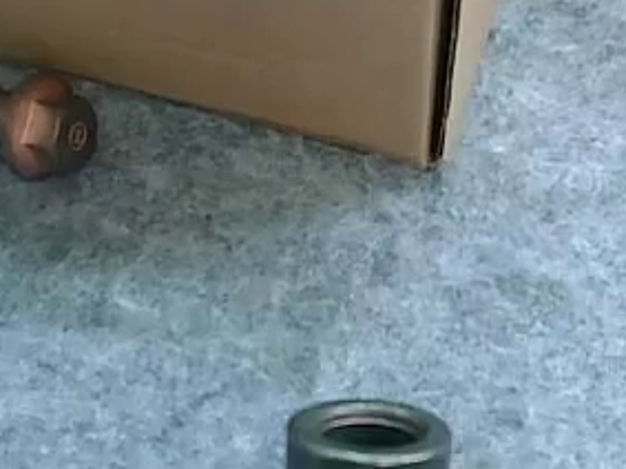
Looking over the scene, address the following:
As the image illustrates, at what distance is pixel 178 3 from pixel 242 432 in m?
0.07

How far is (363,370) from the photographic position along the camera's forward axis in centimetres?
18.5

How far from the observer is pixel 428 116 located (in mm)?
192

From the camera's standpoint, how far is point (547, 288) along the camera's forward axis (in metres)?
0.19

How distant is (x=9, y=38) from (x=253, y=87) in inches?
1.89

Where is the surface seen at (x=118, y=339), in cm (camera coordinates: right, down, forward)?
(-3.6, 2.0, 19.2)

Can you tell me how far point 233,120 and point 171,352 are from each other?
5.3 cm

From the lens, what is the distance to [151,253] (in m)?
0.20

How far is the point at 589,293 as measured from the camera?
190 mm

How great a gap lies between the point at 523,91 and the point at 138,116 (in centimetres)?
8.1

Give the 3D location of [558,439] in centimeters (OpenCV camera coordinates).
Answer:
(4.4, 3.7, 17.5)

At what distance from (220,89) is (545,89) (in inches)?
2.71

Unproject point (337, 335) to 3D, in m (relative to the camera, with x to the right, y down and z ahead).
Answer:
(0.004, 0.019, 0.189)

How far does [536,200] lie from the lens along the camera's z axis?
0.20m

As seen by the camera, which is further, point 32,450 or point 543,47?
point 543,47

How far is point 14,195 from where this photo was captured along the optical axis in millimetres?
210

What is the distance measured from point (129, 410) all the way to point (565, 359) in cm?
8.0

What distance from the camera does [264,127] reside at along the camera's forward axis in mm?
214

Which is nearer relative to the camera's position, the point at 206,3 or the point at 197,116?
the point at 206,3

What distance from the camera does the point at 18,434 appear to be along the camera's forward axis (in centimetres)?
18.4
